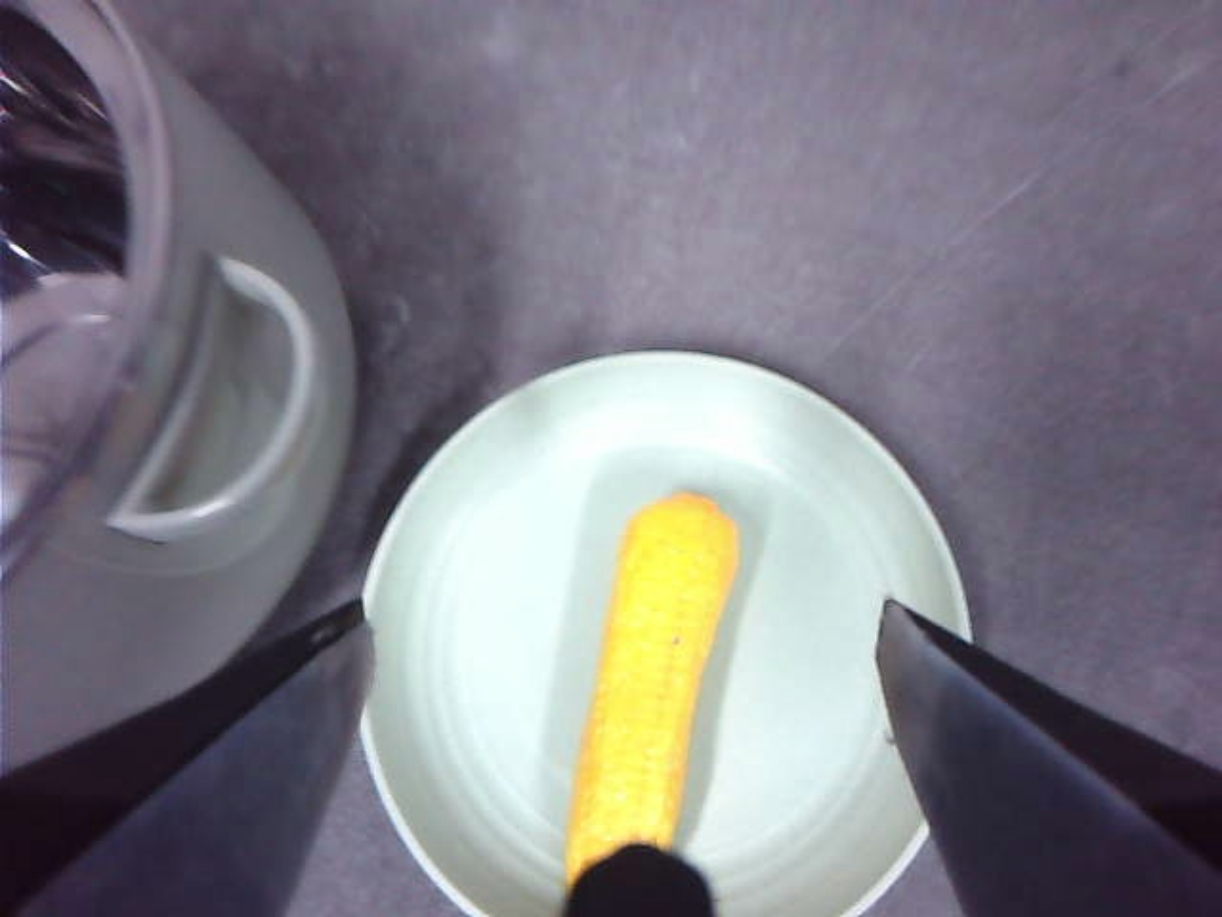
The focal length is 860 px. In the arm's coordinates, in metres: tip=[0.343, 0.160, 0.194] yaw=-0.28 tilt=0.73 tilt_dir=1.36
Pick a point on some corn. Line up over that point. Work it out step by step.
Corn: pixel (650, 709)
Spot straight below the gripper: (647, 696)
Gap right in the picture ~ 0.001 m
Gap up in the picture ~ -0.004 m
Picture right, in the arm's axes = (cos(yaw), sin(yaw)) = (cos(-0.28), sin(-0.28)) = (0.961, -0.276)
Picture up, in the arm's axes = (-sin(yaw), cos(yaw)) = (0.276, 0.961)
Move = gap right * picture right + gap up * picture up = 0.001 * (0.961, -0.276) + (-0.004) * (0.276, 0.961) = (0.000, -0.004) m
New position = tip + move = (0.343, 0.160) + (0.000, -0.004) = (0.343, 0.156) m
Distance to move = sqrt(0.000**2 + (-0.004)**2) = 0.004 m
Lined up before the move (within 0.02 m)? 0.004 < 0.02, so yes
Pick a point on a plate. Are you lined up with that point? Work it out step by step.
Plate: pixel (480, 575)
Spot straight below the gripper: (647, 696)
Gap right in the picture ~ -0.062 m
Gap up in the picture ~ 0.045 m
Picture right, in the arm's axes = (cos(yaw), sin(yaw)) = (cos(-0.28), sin(-0.28)) = (0.961, -0.276)
Picture up, in the arm's axes = (-sin(yaw), cos(yaw)) = (0.276, 0.961)
Move = gap right * picture right + gap up * picture up = -0.062 * (0.961, -0.276) + 0.045 * (0.276, 0.961) = (-0.047, 0.060) m
New position = tip + move = (0.343, 0.160) + (-0.047, 0.060) = (0.296, 0.220) m
Distance to move = sqrt((-0.047)**2 + 0.060**2) = 0.076 m
Lined up (within 0.02 m)? 0.076 >= 0.02, so no
